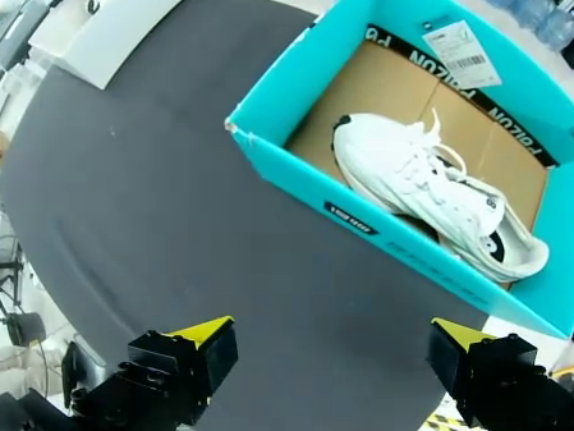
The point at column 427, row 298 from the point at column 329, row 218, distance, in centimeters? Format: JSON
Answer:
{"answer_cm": 17.2}
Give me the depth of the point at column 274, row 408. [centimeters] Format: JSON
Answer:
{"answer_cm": 31.5}
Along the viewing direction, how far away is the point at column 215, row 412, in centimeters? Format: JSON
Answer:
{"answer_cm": 32.1}
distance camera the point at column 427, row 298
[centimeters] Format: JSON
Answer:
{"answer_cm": 31.3}
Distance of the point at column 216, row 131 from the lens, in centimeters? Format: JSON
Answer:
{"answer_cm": 36.9}
